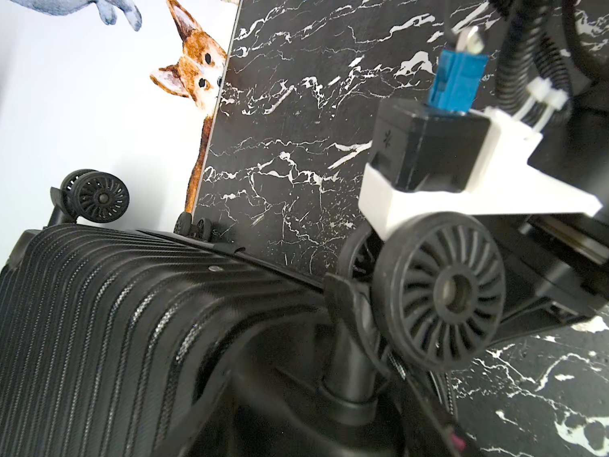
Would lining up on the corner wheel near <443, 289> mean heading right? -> yes
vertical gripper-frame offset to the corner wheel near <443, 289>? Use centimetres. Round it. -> 4 centimetres up in the tool frame.
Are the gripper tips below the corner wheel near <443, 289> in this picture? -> Yes.
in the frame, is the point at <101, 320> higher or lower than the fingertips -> In the frame, the point at <101, 320> appears higher than the fingertips.
